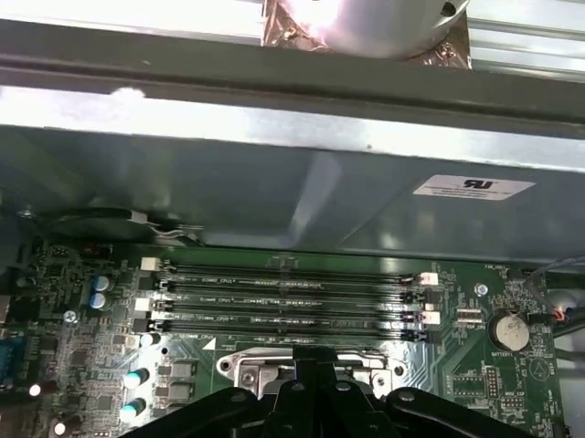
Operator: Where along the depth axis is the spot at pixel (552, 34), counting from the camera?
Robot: approximately 29.2 cm
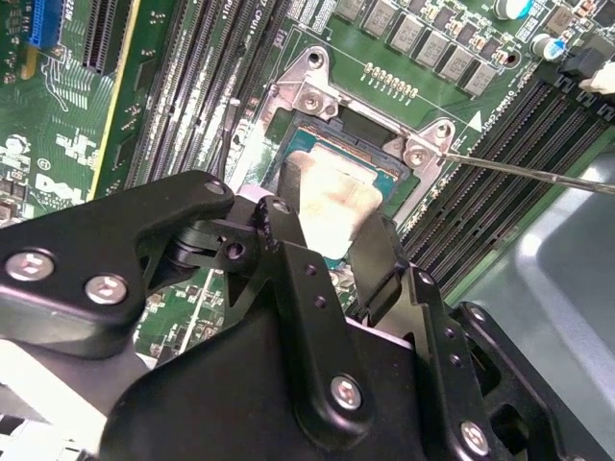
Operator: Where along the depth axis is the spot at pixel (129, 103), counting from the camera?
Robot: approximately 12.2 cm
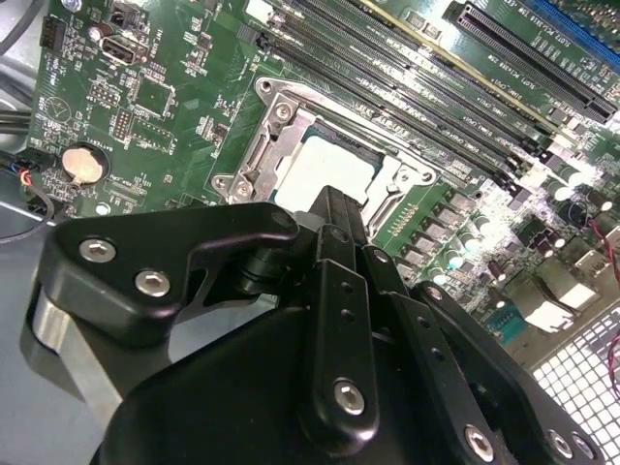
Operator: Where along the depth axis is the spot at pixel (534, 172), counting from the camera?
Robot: approximately 18.4 cm
